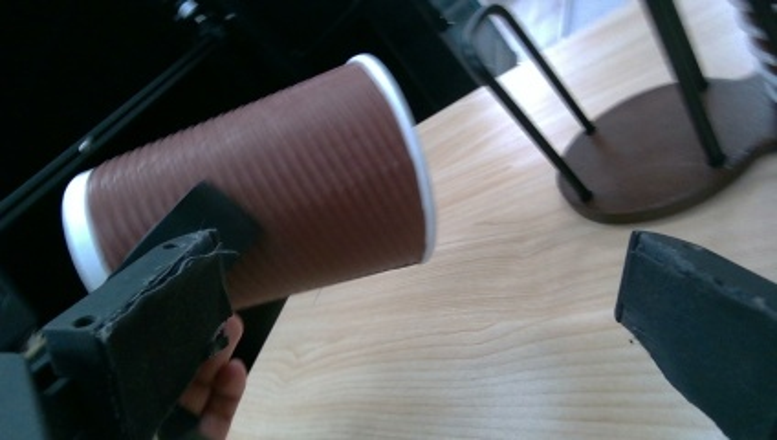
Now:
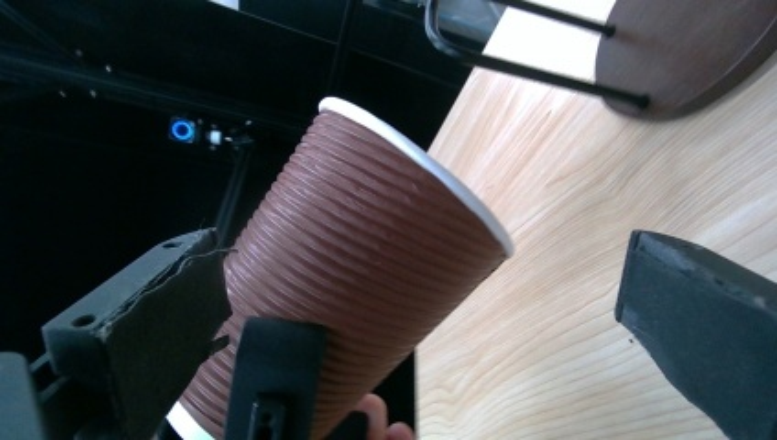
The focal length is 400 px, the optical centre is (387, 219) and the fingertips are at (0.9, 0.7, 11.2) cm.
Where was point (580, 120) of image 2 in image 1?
[531, 185]
